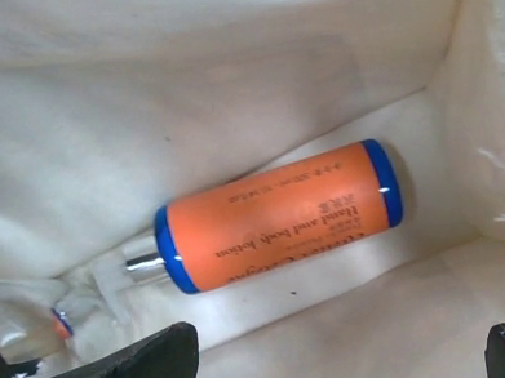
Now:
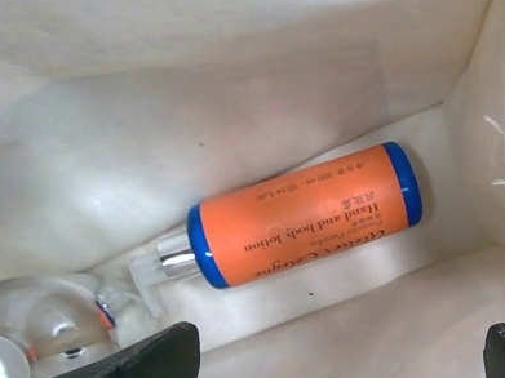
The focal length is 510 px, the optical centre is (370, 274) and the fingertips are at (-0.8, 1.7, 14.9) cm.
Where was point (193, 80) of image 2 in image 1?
[151, 73]
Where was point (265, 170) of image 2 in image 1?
[237, 166]
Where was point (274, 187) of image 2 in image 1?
[246, 189]
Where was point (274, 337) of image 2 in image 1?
[257, 340]
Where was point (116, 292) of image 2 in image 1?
[79, 298]
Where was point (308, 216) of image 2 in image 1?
[283, 220]
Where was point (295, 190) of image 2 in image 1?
[269, 192]
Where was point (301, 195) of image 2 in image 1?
[275, 198]
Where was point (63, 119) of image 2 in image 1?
[9, 115]
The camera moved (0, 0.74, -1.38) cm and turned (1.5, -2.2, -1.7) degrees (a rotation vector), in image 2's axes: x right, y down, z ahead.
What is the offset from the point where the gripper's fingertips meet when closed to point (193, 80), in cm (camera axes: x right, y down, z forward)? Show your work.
In image 1: (151, 73)
Lens distortion: small
With the camera's turn undone = (151, 73) rotated by (-1.5, 2.2, 1.7) degrees = (182, 85)
Shift in x = 182 - 193 = -11 px
Pixels from centre = 182 - 370 = -188 px
Depth = (focal length · move right - pixels from centre · move ahead) / shift = (510 · 0 - (-188) · (-1.38)) / (-11) = (0 - 259.44) / (-11) = -259.44 / (-11) = 23.6 cm
Right of the camera = (x - centre x) · depth / focal length = (193 - 370) · 23.6 / 510 = -8.2 cm
Down from the camera = (y - centre y) · depth / focal length = (80 - 274) · 23.6 / 510 = -9.0 cm
From the fingertips = (right, down, depth) - fingertips = (-8.2, -9.0, 23.6) - (-0.8, 1.7, 14.9) = (-7.4, -10.7, 8.7) cm
Is that point where the fingertips would close? no
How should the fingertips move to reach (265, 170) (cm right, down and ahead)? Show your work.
In image 1: (237, 166)
Lens distortion: small
With the camera's turn undone = (237, 166) rotated by (-1.5, 2.2, 1.7) degrees = (261, 177)
Shift in y = 177 - 170 = 7 px, too small to triangulate
Depth by eye ≈ 33.4 cm
Right of the camera = (x - centre x) · depth / focal length = (265 - 370) · 33.4 / 510 = -6.9 cm
Down from the camera = (y - centre y) · depth / focal length = (170 - 274) · 33.4 / 510 = -6.8 cm
From the fingertips = (right, down, depth) - fingertips = (-6.9, -6.8, 33.4) - (-0.8, 1.7, 14.9) = (-6.1, -8.5, 18.5) cm
Is that point where the fingertips would close? no
